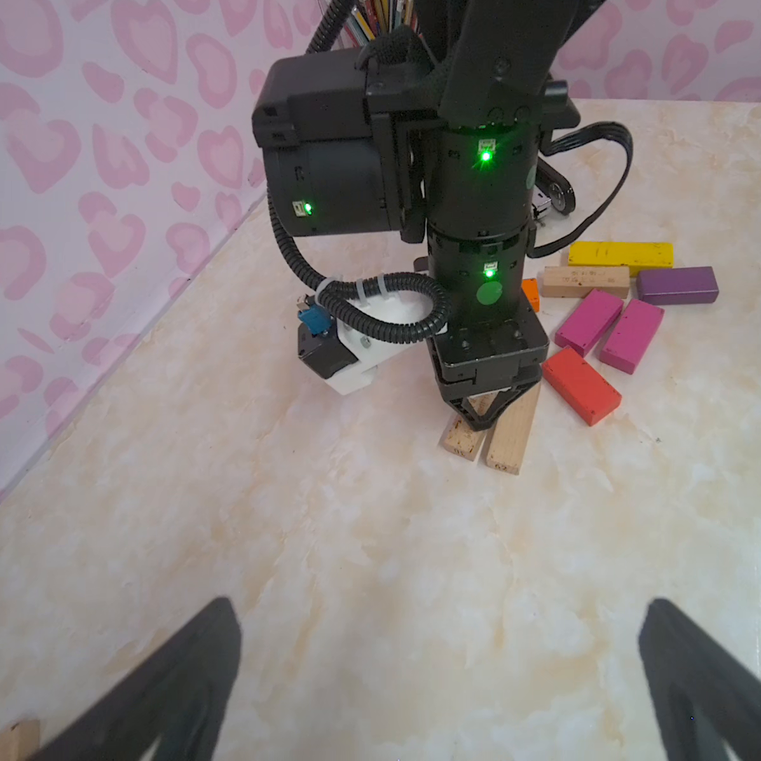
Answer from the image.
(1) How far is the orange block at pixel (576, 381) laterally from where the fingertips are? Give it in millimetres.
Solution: Estimate: 109 millimetres to the right.
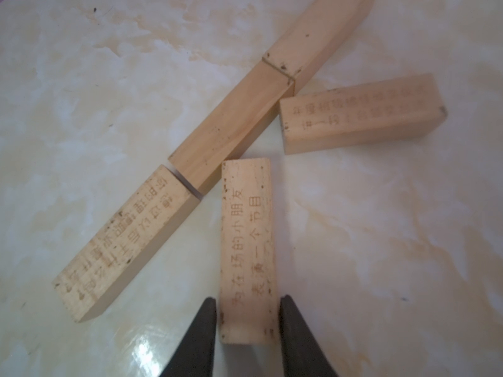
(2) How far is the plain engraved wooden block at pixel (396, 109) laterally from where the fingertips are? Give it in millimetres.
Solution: Estimate: 72 millimetres to the right.
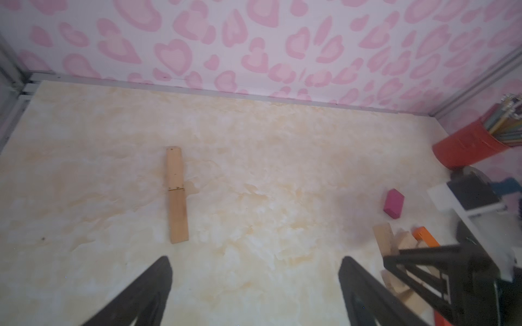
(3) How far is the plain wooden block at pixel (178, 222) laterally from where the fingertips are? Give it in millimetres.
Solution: Estimate: 116 millimetres to the left.
